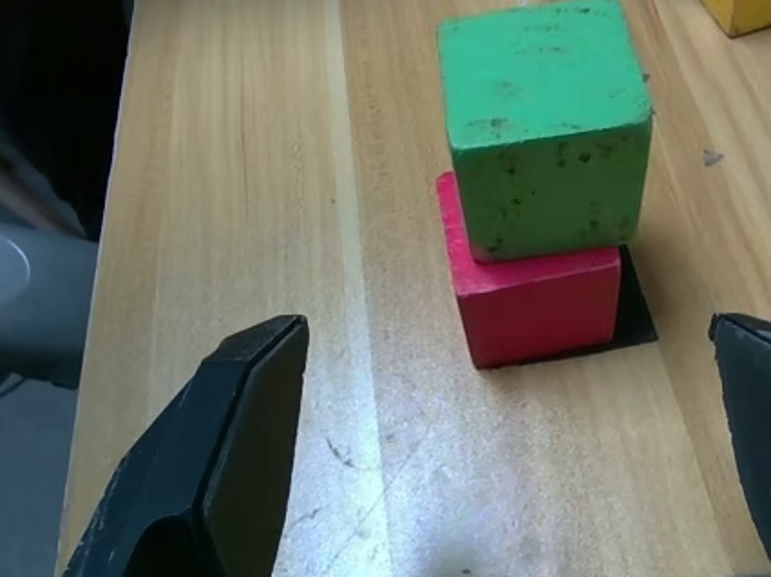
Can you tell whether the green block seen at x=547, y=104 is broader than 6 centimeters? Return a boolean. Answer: false
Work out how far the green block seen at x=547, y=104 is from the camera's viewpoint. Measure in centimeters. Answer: Estimated at 13.8 centimeters.
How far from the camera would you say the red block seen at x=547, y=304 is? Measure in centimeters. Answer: Depth: 17.4 centimeters.
